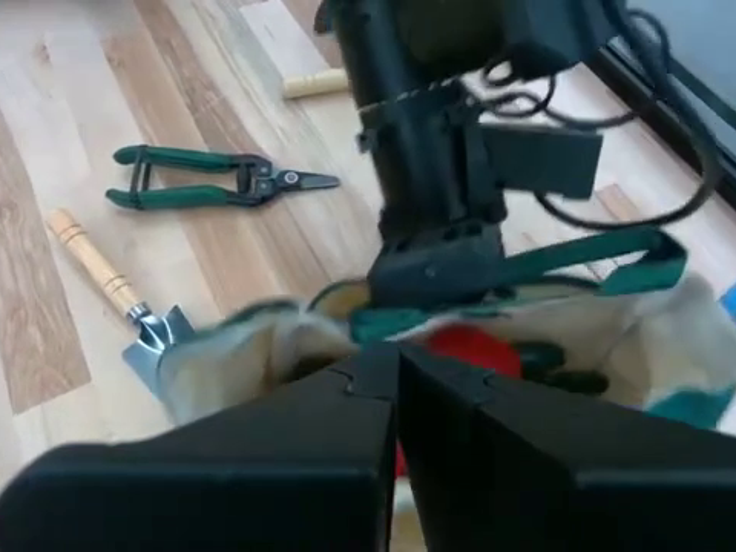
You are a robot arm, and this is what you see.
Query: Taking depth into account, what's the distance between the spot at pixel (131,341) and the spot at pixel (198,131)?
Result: 18.2 centimeters
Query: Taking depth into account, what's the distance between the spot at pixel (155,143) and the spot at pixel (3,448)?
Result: 23.8 centimeters
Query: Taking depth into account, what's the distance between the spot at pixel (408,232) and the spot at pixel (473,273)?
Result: 6.6 centimeters
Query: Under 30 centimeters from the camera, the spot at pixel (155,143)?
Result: no
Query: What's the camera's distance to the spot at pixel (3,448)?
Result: 27.7 centimeters
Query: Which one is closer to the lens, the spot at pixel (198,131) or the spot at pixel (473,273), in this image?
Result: the spot at pixel (473,273)
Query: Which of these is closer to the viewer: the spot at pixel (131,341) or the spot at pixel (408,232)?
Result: the spot at pixel (408,232)
